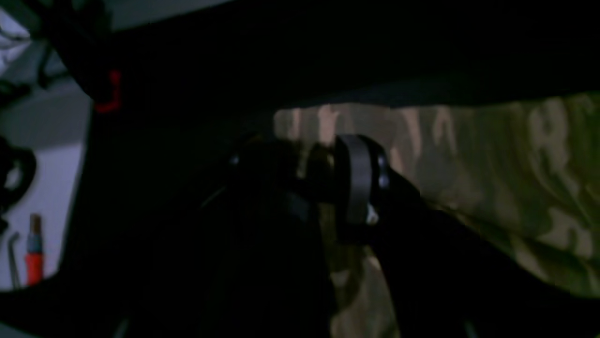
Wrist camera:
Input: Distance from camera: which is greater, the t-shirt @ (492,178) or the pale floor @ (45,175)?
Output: The pale floor, it's more distant.
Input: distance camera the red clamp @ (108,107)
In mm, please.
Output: 281 millimeters from the camera.
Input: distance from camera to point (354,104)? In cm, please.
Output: Close to 17.3 centimeters.
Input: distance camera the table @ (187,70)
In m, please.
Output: Around 0.280 meters.
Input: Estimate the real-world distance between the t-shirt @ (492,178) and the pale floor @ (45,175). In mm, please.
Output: Best guess: 412 millimeters.
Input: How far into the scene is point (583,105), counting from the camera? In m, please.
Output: Looks like 0.172 meters.
